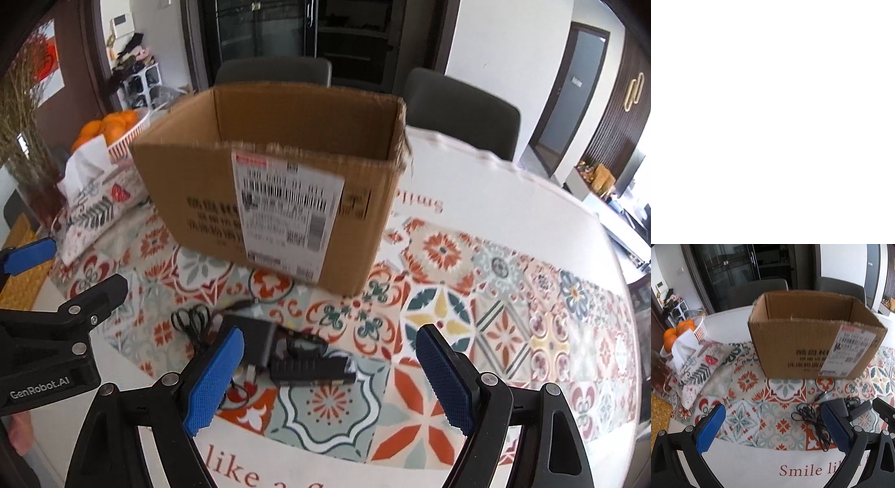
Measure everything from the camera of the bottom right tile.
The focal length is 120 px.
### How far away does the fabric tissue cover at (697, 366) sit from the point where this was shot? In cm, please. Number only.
26.3

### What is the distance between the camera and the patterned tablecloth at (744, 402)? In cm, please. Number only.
24.9

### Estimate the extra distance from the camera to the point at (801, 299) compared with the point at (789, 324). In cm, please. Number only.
9.5

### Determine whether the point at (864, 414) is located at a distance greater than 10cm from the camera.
yes

